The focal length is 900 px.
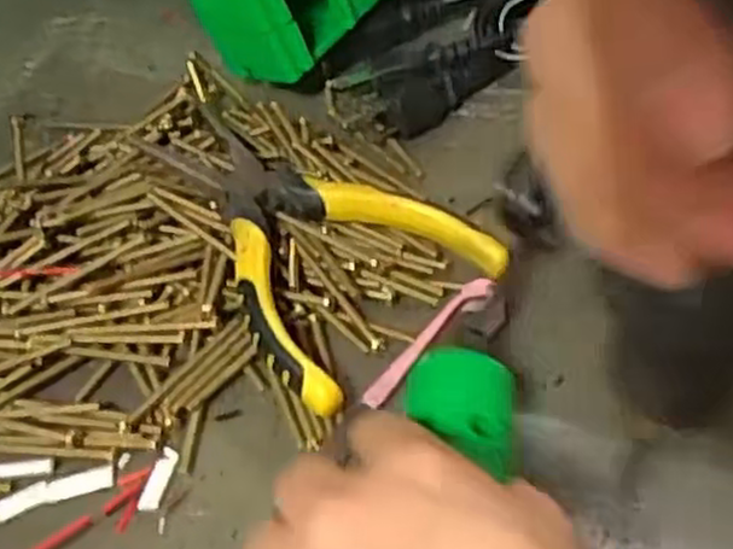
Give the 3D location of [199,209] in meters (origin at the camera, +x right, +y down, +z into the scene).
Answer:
(-0.065, -0.025, 0.364)

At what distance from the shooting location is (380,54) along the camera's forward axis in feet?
1.506

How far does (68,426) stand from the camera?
1.024 feet

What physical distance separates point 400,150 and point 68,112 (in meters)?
0.165

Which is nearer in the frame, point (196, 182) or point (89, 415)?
point (89, 415)

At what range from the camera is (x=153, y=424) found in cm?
31.0

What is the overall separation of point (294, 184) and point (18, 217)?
109 mm

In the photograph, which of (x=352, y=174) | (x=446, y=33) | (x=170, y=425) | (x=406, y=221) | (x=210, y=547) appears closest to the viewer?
(x=210, y=547)

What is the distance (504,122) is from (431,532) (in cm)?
27.4

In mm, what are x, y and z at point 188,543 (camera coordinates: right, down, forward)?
(-55, 84, 280)

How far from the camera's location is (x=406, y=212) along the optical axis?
0.351 meters

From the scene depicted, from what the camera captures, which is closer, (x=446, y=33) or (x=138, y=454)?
(x=138, y=454)

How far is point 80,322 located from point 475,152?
0.594 feet

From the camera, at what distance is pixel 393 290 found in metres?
0.343

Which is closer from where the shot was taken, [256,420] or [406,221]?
[256,420]

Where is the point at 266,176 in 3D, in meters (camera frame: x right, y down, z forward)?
(-0.038, -0.037, 0.355)

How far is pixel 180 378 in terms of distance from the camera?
1.042 ft

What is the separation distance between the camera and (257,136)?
0.402 metres

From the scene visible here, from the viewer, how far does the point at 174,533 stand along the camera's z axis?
283mm

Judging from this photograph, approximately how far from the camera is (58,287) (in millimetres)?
345

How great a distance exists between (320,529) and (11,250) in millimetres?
225

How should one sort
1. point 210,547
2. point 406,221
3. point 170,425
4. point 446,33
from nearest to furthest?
point 210,547 → point 170,425 → point 406,221 → point 446,33

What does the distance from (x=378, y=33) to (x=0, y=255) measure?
0.204 m
